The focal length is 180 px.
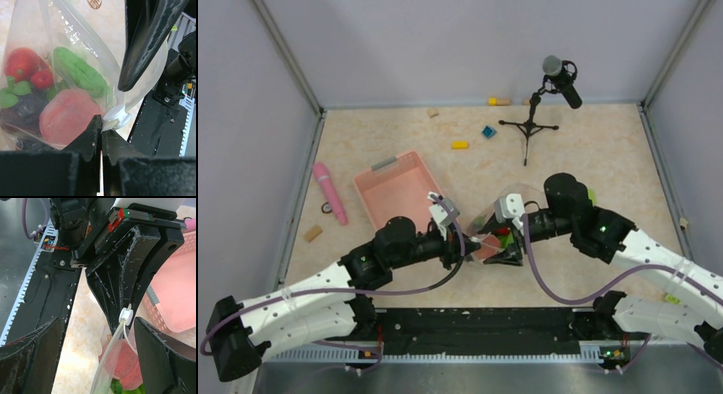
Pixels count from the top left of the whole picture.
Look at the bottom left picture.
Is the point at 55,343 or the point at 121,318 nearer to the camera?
the point at 55,343

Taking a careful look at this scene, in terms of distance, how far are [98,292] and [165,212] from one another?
0.336ft

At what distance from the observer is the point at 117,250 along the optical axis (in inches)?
5.85

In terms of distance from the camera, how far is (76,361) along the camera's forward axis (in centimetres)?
36.6

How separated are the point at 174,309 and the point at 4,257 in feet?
1.484

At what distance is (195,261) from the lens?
492 millimetres

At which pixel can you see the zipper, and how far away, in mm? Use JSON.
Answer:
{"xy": [126, 315], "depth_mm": 166}

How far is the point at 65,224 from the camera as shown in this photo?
1.254 feet

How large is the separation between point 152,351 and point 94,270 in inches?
4.40

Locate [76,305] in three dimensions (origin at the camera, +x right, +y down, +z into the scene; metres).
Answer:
(-0.050, 0.022, 0.422)

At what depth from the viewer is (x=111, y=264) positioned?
172 millimetres

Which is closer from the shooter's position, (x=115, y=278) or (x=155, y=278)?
(x=115, y=278)

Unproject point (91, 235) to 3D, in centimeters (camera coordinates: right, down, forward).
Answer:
(-0.6, -5.4, 15.9)

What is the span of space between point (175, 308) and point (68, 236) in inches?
12.64

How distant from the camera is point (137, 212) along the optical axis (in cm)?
12.6

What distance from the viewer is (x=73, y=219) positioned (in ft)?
1.248

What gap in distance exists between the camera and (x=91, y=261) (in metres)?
0.194

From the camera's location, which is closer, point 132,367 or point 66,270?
point 132,367
